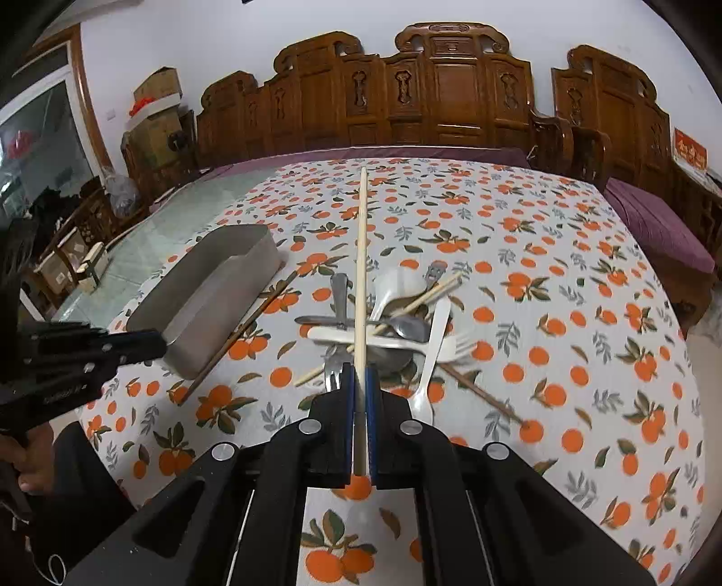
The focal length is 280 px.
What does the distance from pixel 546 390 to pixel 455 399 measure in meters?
0.081

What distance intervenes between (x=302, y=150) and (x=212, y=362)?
142.7 cm

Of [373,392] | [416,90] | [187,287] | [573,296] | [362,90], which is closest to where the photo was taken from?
[373,392]

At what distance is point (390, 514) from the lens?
5.67 inches

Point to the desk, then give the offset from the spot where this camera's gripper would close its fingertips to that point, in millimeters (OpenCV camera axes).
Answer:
(563, 288), offset (230, -54, 123)

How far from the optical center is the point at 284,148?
4.501 feet

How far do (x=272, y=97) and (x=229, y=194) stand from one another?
1066 mm

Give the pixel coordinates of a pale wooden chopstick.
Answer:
[361, 280]

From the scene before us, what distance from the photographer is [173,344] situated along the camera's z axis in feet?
0.690

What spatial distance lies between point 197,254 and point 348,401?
1.172 ft

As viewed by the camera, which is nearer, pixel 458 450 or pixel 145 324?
pixel 458 450

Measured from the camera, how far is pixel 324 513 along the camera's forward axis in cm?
14.9

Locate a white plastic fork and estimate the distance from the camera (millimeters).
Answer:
[392,342], 230 millimeters

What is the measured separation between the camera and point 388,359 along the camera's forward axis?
0.725 feet

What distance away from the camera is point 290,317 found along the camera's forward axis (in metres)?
0.287

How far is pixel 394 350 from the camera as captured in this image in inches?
8.93

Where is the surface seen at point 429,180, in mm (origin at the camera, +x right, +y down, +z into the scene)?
(136, -240, 492)

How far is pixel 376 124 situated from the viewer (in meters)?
1.133

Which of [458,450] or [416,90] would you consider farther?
[416,90]

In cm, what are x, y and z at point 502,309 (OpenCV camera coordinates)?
(14.2, 0.5, 25.0)
